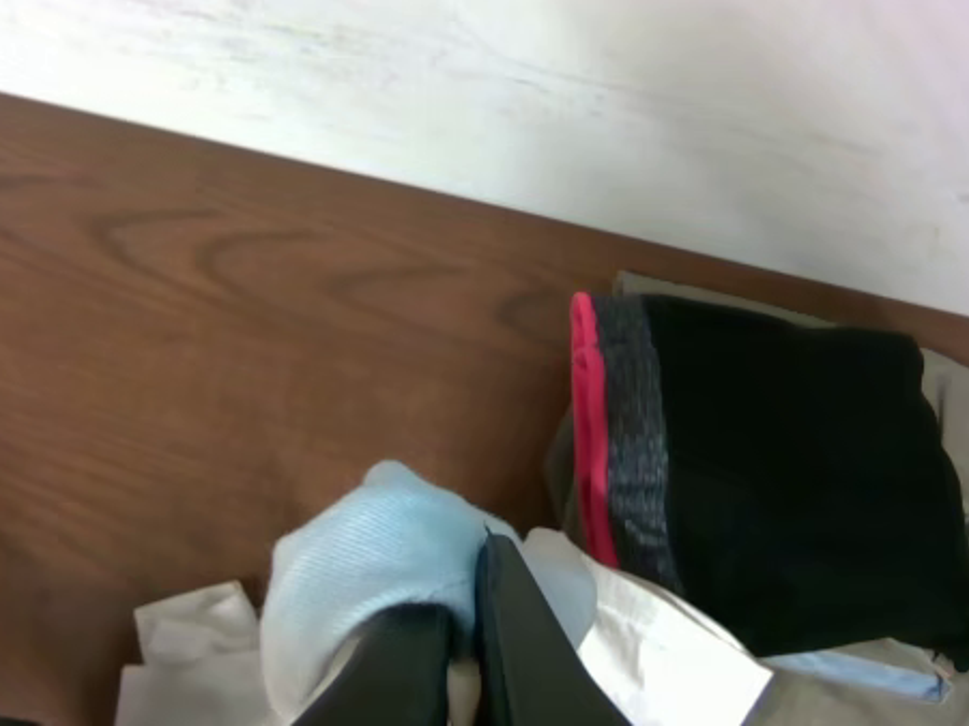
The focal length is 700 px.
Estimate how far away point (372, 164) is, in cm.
57.8
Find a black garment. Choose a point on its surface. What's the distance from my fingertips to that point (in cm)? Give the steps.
Where the fingertips would meet: pixel (462, 592), depth ≈ 9.5 cm
Black garment: pixel (817, 540), depth ≈ 41.4 cm
Ahead = object depth - fingertip depth = 41.4 - 9.5 = 31.9 cm
Right of the fingertips ≈ 21.1 cm
Down from the fingertips ≈ 8.7 cm
Distance = sqrt(ahead^2 + right^2 + down^2) = sqrt(31.9^2 + 21.1^2 + 8.7^2) = 39.2 cm
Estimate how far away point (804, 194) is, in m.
0.484
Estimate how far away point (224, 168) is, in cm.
59.0
